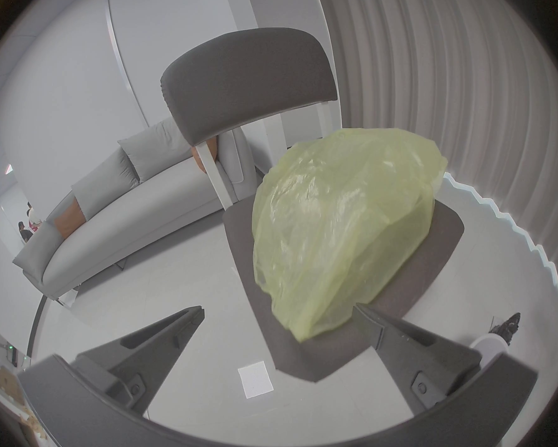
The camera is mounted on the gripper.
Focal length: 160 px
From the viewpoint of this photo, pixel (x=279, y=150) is 99 centimetres away.
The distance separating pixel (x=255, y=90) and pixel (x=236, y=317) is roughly 74 centimetres.
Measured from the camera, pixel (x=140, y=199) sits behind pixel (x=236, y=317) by 20 centimetres.
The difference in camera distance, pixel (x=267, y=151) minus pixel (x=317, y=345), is 87 centimetres.
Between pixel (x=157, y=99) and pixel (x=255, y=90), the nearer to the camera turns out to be pixel (x=255, y=90).
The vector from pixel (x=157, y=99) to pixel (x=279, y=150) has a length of 120 centimetres.
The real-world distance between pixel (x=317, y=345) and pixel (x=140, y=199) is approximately 113 centimetres.
